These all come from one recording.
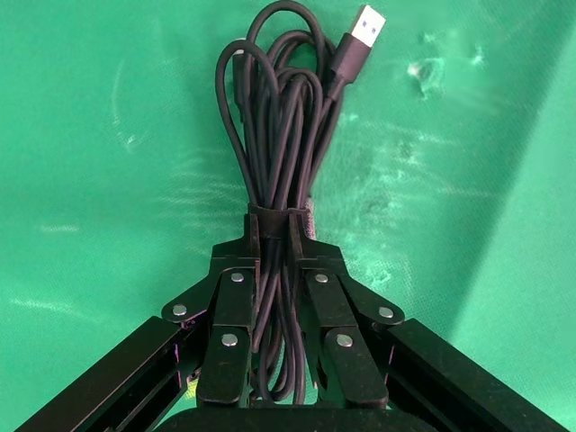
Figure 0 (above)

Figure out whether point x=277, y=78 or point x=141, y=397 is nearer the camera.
Point x=141, y=397.
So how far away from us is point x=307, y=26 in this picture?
16.0 centimetres.
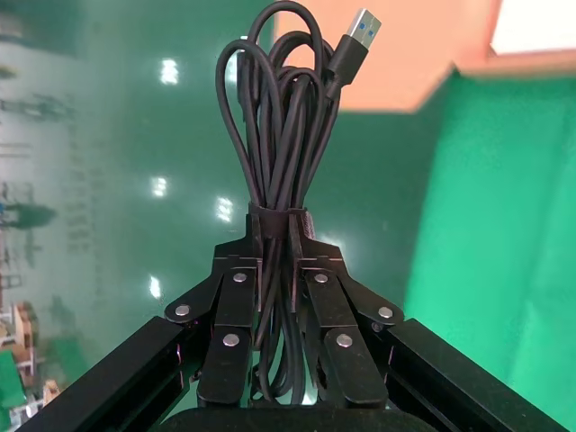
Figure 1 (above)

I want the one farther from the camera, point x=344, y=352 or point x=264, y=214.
Point x=264, y=214.
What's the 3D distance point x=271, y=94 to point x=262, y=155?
2.5 centimetres.
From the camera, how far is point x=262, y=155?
16.0 centimetres.
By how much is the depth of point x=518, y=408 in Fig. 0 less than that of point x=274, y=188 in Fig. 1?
7.8 centimetres.
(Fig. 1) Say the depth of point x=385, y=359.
10.6 centimetres.
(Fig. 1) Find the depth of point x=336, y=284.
12.0 centimetres.
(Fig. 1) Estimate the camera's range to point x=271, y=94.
15.1 centimetres.
